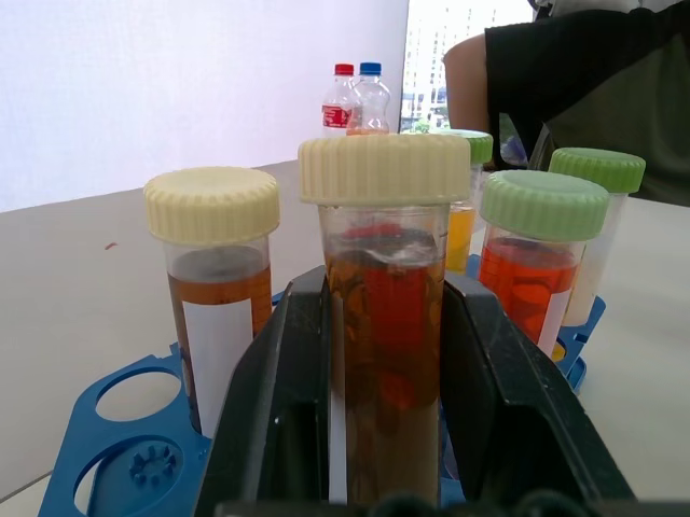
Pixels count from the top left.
- camera range to the cream-capped amber test tube at [383, 311]: 8.1 cm
- camera range to the point at [658, 59]: 77.1 cm
- camera range to the point at [353, 289]: 8.4 cm
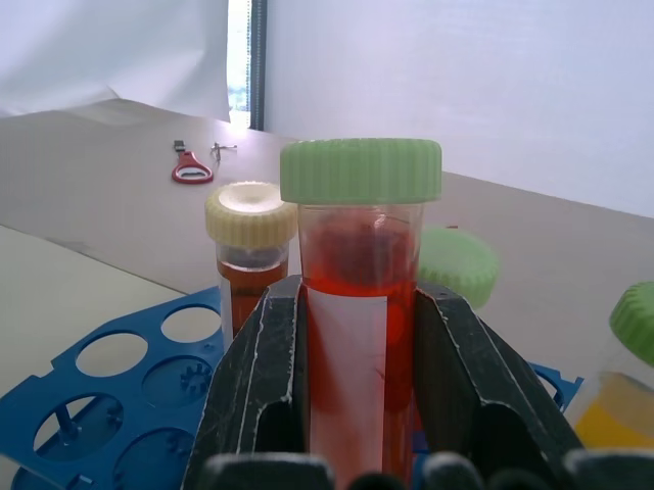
- camera range to the red tube at [360, 296]: 7.7 cm
- camera range to the point at [409, 108]: 82.1 cm
- camera range to the point at [532, 97]: 72.1 cm
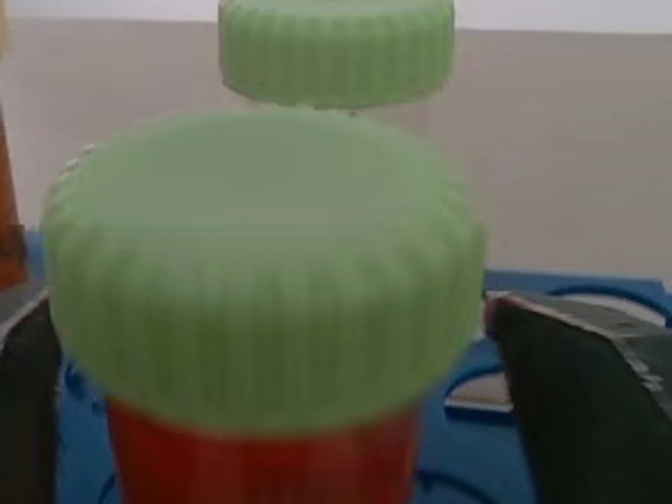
- camera range to the green-capped red tube at [267, 260]: 6.4 cm
- camera range to the point at [205, 399]: 6.6 cm
- camera range to the point at [248, 58]: 12.6 cm
